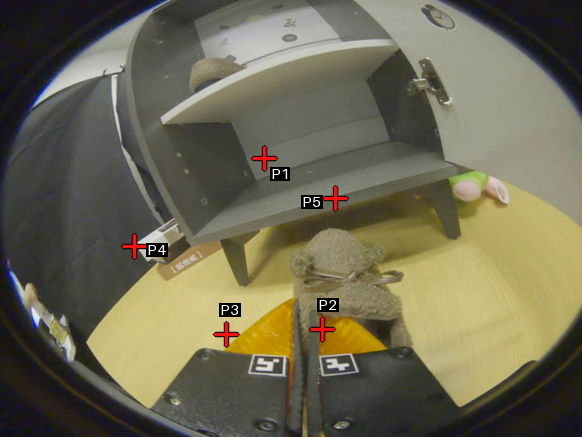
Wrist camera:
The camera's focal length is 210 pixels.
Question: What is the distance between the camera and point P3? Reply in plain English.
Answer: Point P3 appears at a camera distance of 22.5 cm.

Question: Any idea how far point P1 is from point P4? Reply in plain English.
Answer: Point P4 lies at a distance from point P1 of about 72.1 cm.

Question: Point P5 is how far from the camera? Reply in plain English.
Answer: The camera sees point P5 at a depth of 19.0 cm.

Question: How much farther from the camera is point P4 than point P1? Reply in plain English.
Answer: From the viewpoint, point P4 is farther than point P1 by approximately 24.6 cm.

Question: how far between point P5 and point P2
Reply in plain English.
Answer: The Euclidean distance from point P5 to point P2 measures 13.4 cm.

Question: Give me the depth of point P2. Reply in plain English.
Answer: The range from the camera to point P2 is 9.5 cm.

